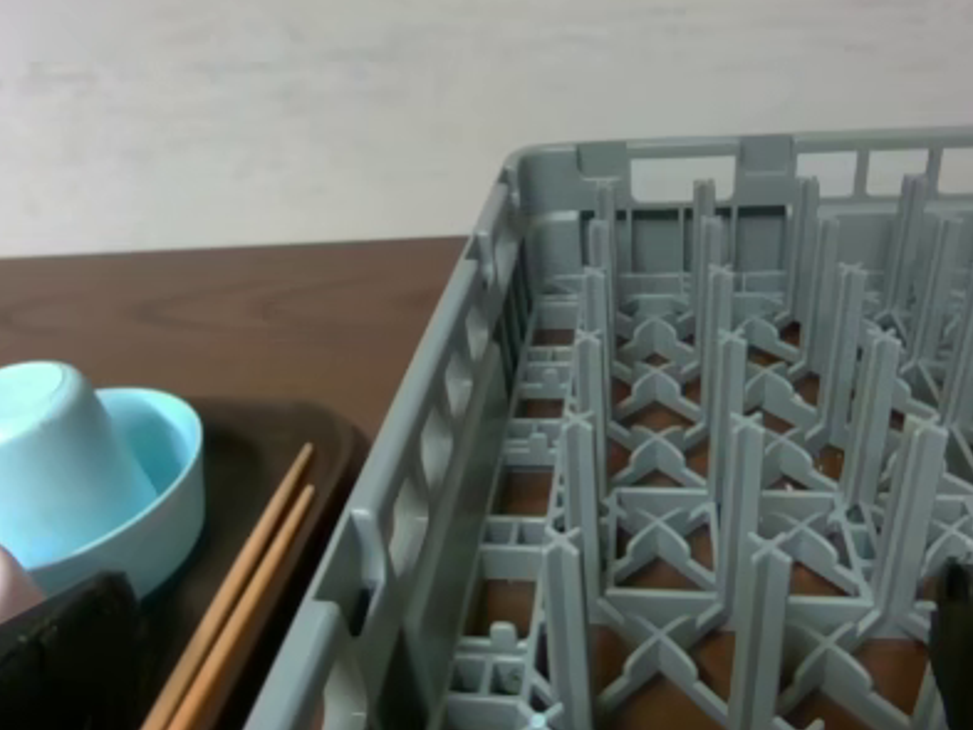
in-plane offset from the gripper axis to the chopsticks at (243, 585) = left 4.4 inches, down 5.8 inches
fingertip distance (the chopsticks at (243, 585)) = 10.0 inches
